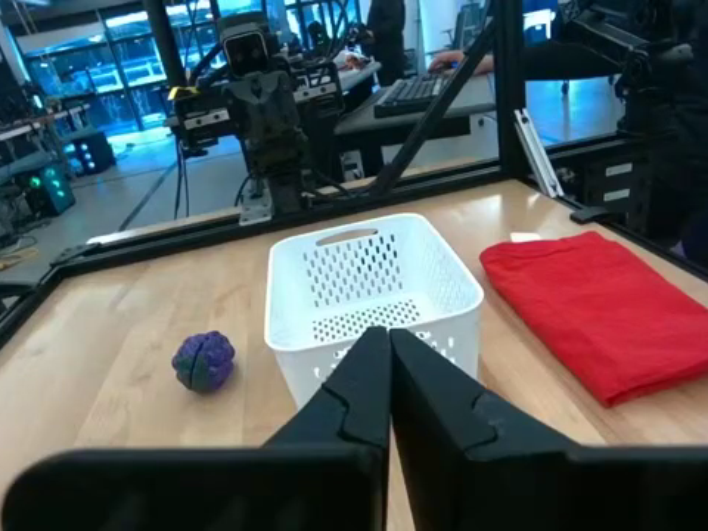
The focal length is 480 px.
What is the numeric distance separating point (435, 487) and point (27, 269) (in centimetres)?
349.9

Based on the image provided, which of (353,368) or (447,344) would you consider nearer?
(353,368)

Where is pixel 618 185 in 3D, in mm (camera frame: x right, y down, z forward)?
(424, -129, 767)

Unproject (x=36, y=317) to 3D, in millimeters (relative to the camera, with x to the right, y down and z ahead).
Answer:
(-401, 66, 594)

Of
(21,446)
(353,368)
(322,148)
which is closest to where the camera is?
(353,368)

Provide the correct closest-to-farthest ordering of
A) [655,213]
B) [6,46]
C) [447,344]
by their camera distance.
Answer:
[447,344] < [655,213] < [6,46]

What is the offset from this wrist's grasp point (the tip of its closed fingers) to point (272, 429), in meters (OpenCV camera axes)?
(-0.070, 0.102, 0.243)

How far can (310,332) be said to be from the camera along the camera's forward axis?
43.8 centimetres

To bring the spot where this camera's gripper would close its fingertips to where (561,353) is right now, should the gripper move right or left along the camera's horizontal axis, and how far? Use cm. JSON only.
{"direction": "right", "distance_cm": 14.6}

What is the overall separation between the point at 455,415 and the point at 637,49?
789 mm

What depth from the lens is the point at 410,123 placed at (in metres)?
0.978

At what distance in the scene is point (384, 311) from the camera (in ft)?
1.473

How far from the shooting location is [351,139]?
1.007 meters

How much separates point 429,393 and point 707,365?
13.02 inches

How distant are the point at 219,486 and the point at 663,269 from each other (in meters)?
0.502

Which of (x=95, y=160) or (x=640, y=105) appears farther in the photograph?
(x=95, y=160)

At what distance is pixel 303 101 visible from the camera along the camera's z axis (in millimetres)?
536

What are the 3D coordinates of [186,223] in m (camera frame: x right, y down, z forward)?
(-0.274, -0.069, 0.780)

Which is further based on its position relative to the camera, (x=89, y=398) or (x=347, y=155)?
(x=347, y=155)

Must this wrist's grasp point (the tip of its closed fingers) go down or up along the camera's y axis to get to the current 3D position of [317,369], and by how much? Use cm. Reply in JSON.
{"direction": "down", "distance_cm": 4.4}

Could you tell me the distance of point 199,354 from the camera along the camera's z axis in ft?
1.282

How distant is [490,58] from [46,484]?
2.755 ft

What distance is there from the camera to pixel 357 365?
85mm

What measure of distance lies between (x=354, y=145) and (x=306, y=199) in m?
0.332

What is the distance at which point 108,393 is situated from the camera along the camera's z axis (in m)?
0.428

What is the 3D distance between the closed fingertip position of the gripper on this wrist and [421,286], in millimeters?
340

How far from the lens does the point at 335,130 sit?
1013 mm
